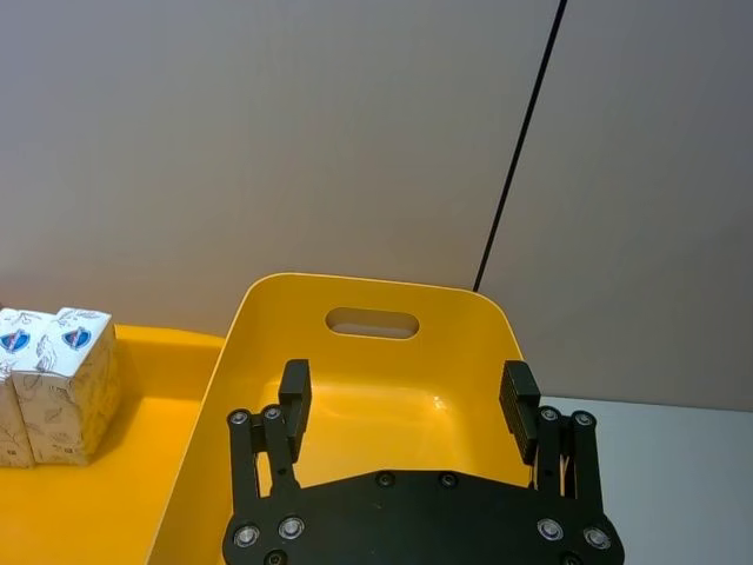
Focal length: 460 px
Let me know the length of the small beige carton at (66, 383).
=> approx. 110 millimetres
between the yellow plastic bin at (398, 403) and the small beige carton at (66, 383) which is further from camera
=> the yellow plastic bin
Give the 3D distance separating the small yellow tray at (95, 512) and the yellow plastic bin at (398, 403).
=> approx. 246 millimetres
